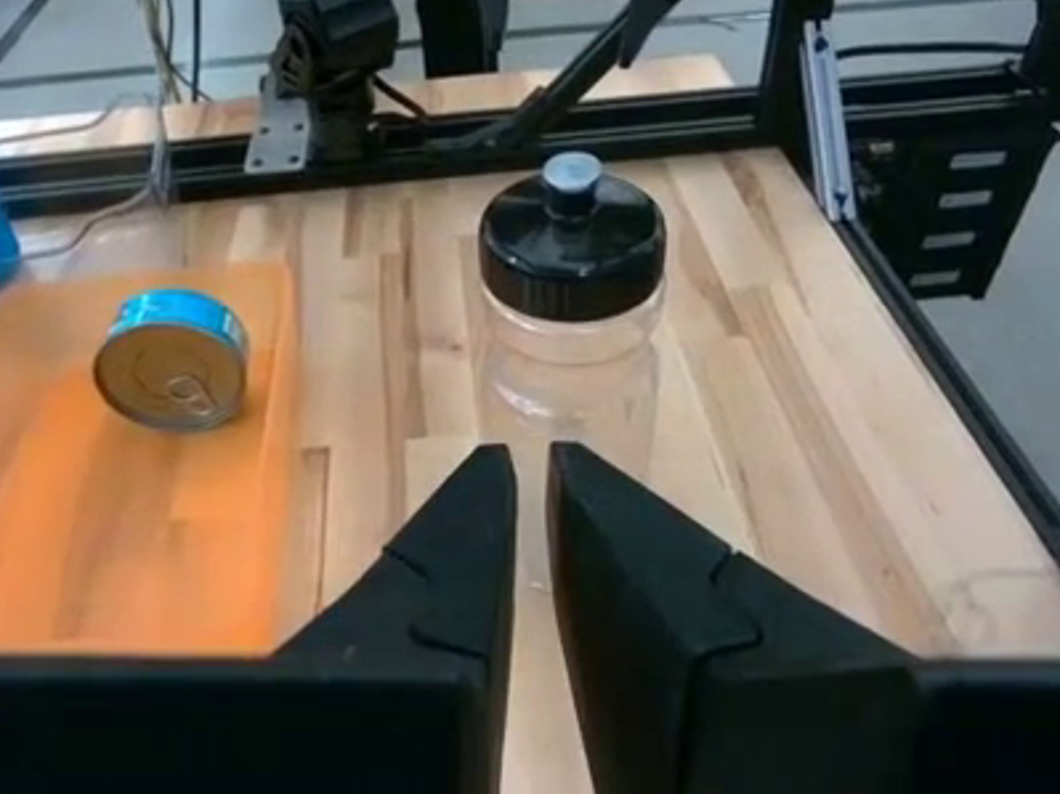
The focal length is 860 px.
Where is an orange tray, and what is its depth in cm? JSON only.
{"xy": [78, 537], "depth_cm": 46.9}
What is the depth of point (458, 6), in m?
0.979
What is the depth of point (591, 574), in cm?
8.4
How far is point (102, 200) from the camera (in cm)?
71.7
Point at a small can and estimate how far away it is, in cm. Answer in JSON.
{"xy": [171, 354], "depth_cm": 48.5}
